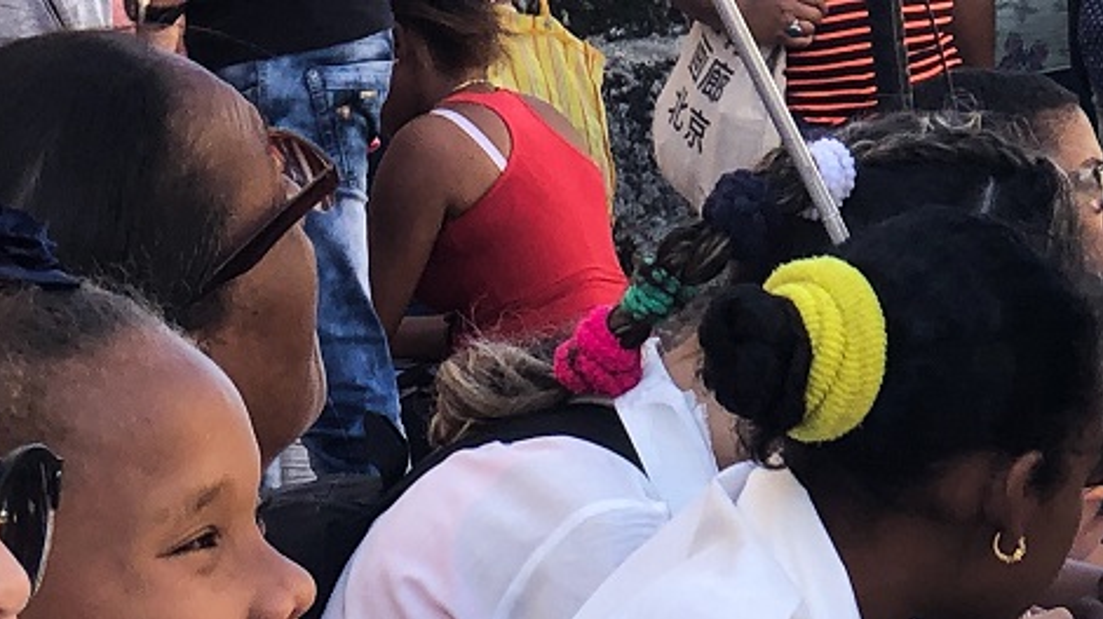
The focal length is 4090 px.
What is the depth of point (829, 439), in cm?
224.9
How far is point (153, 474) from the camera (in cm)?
156.7
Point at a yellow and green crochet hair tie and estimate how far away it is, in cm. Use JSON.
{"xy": [836, 343], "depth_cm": 220.5}
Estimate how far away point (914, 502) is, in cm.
227.5
